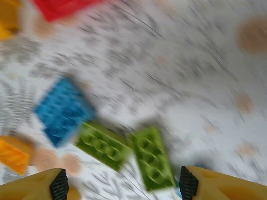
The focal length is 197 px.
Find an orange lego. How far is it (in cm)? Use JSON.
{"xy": [9, 155], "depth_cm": 26.8}
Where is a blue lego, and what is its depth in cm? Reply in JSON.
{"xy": [63, 109], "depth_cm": 23.8}
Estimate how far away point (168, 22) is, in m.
0.22
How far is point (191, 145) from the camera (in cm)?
20.8
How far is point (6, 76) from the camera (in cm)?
29.8
